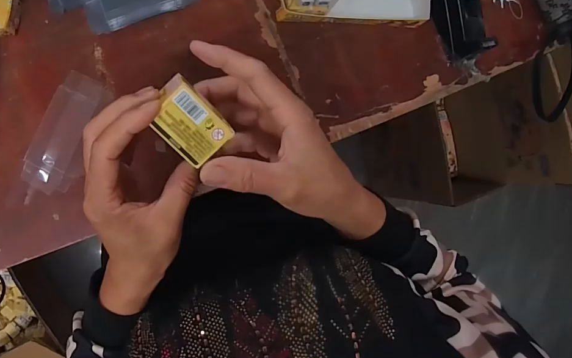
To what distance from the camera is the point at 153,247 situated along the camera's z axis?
9.88 inches

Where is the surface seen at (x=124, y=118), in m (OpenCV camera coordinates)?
(-0.095, -0.037, 0.207)

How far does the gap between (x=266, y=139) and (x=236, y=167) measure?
75 mm

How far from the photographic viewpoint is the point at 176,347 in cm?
24.4

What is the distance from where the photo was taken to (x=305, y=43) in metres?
0.427

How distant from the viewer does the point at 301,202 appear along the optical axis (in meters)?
0.257

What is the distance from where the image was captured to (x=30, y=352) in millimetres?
671

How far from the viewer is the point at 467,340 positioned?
8.52 inches

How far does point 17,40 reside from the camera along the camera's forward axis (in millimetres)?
334

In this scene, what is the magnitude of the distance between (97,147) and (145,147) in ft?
0.274

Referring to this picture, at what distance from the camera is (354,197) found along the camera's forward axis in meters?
0.280

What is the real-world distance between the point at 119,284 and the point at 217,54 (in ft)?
0.618

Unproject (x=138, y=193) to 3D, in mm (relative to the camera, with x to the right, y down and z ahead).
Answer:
(-124, 13, 300)

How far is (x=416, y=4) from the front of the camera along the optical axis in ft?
1.511

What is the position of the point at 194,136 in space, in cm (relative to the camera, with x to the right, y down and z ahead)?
(-5.7, -2.7, 23.1)

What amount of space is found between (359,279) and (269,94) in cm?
14.7
